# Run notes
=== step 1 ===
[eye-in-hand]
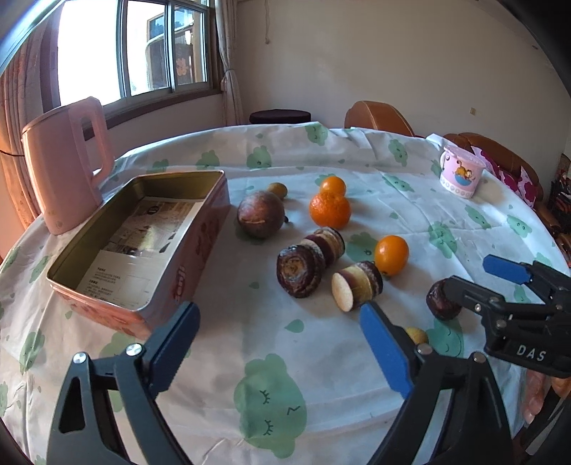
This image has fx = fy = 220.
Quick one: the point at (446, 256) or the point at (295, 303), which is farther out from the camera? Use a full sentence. As for the point at (295, 303) and the point at (446, 256), the farther away is the point at (446, 256).
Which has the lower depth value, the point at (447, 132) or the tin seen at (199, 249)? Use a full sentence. Of the two, the point at (447, 132) and the tin seen at (199, 249), the one nearest the camera is the tin seen at (199, 249).
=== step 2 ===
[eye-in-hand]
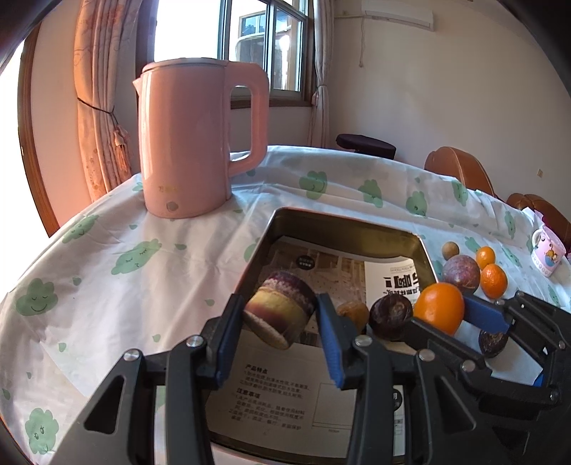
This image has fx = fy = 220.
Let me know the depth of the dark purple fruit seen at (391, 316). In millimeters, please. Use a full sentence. The dark purple fruit seen at (391, 316) sits 142 millimetres from the camera.
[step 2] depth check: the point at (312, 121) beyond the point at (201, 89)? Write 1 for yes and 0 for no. 1
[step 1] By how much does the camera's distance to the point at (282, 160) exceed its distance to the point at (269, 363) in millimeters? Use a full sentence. The extra depth of the point at (282, 160) over the point at (269, 363) is 234 millimetres.
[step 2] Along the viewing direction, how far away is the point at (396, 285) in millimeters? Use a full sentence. Seen from the camera, the point at (396, 285) lies at a depth of 188 millimetres.
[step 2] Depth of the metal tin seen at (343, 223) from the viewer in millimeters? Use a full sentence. The metal tin seen at (343, 223) sits 205 millimetres from the camera.
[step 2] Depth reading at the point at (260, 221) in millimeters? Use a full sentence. The scene depth at the point at (260, 221) is 274 millimetres.
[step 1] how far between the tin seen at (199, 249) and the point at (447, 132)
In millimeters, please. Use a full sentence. The straight-line distance between the tin seen at (199, 249) and the point at (447, 132) is 3032 millimetres.
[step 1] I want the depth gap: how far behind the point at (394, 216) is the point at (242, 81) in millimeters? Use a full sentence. From the viewpoint, the point at (242, 81) is farther than the point at (394, 216) by approximately 1680 millimetres.
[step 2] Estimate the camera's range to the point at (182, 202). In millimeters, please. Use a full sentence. In camera coordinates, the point at (182, 202) has a depth of 266 millimetres.
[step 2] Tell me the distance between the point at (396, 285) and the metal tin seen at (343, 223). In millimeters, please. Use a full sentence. The Euclidean distance from the point at (396, 285) to the metal tin seen at (343, 223) measures 81 millimetres.
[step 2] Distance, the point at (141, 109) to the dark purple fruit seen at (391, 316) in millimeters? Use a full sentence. Between the point at (141, 109) and the dark purple fruit seen at (391, 316), the distance is 344 millimetres.
